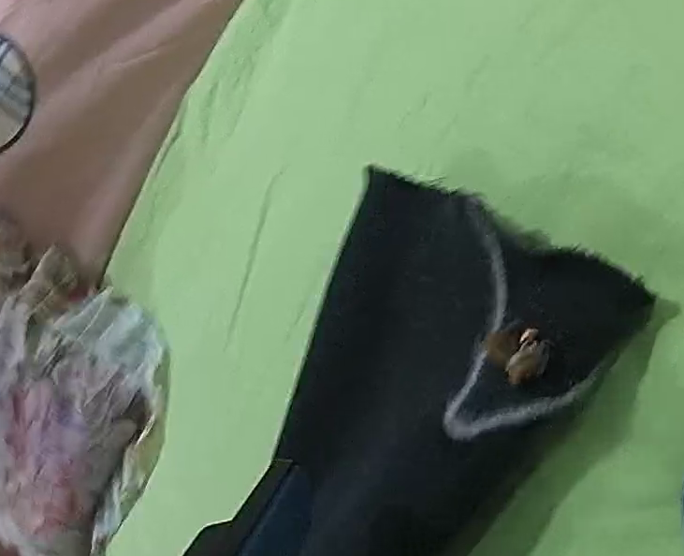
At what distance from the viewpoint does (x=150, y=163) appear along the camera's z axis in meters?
0.46

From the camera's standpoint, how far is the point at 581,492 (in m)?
0.11

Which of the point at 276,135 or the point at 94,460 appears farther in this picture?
the point at 94,460

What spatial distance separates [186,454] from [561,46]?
310 mm

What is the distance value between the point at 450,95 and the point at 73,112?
1.179 feet

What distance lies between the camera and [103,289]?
19.25 inches

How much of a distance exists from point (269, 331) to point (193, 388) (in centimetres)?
11.4

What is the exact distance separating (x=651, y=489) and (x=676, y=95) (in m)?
0.09

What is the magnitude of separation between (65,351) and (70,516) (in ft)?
0.53

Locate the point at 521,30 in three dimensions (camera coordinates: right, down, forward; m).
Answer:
(0.056, -0.085, 0.175)

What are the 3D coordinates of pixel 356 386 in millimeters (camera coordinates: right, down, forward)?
(4, 34, 184)

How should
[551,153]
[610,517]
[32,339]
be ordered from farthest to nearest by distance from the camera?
[32,339]
[551,153]
[610,517]

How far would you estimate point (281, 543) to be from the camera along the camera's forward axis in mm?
97

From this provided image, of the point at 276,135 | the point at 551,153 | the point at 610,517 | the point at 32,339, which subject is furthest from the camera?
the point at 32,339

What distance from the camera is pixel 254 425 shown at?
26.0 cm

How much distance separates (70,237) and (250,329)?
0.929ft

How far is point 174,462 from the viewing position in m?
0.37

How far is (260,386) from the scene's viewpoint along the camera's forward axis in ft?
0.86

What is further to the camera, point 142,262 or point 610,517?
point 142,262

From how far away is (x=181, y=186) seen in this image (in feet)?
1.41

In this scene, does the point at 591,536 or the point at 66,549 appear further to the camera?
the point at 66,549

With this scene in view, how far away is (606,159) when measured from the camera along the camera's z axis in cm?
13.1

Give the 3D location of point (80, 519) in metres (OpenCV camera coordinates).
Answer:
(-0.263, 0.214, 0.476)
